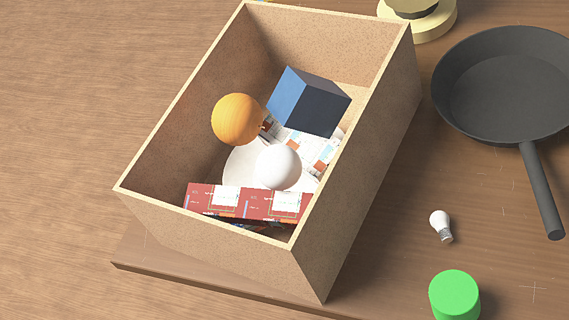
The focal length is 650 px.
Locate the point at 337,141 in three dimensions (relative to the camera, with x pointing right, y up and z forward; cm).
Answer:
(8.0, 2.7, 98.2)

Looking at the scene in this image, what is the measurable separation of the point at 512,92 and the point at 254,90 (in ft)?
1.458

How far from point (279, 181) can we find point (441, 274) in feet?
0.813

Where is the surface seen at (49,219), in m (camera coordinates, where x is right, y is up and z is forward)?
(-0.751, -0.190, 2.089)

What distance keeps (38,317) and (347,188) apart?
1.324m

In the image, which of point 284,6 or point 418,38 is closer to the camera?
point 284,6

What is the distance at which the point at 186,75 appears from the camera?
7.563 ft

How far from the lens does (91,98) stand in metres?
2.377

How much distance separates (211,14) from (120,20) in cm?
40.5

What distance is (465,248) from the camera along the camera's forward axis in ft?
3.006

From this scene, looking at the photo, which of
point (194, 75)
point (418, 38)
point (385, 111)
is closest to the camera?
point (385, 111)

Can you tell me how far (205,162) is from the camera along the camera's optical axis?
3.636 feet

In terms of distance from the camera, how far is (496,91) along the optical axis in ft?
3.455

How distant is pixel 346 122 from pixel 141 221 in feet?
1.228

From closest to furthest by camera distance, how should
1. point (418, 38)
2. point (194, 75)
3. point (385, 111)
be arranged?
1. point (385, 111)
2. point (194, 75)
3. point (418, 38)

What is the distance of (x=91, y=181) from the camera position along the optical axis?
2.135m

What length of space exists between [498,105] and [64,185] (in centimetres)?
155.9

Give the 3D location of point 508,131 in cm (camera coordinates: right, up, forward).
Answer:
(34.5, 4.3, 100.3)

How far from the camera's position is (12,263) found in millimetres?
2027

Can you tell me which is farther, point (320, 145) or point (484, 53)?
point (484, 53)

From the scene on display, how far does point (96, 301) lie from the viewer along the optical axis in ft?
6.081

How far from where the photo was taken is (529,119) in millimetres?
1005
